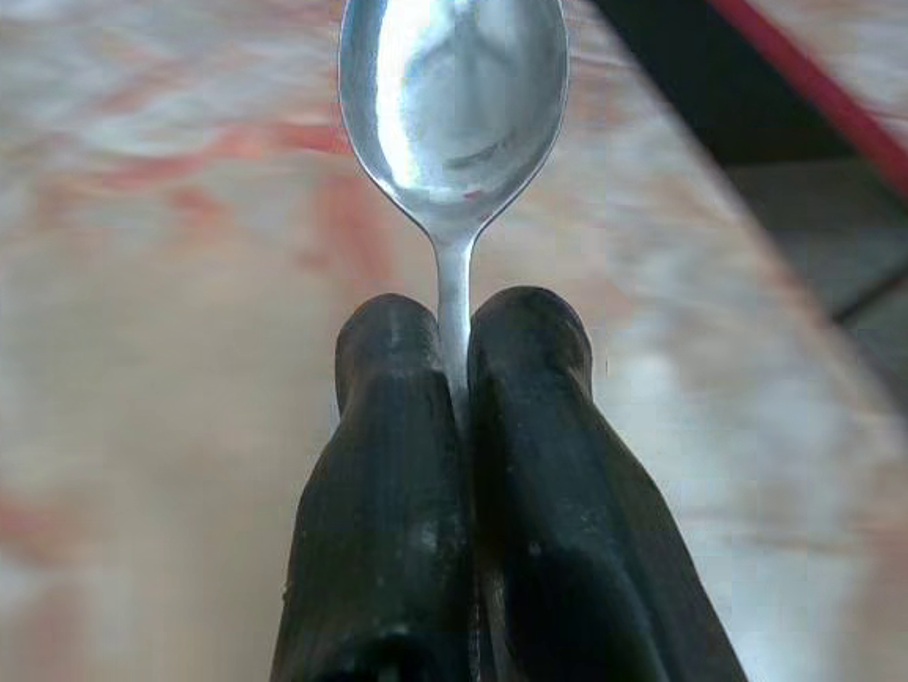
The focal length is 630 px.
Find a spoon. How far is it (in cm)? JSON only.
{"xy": [454, 68], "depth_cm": 11.2}
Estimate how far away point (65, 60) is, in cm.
41.0
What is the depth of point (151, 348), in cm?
22.8
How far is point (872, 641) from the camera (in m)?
0.148
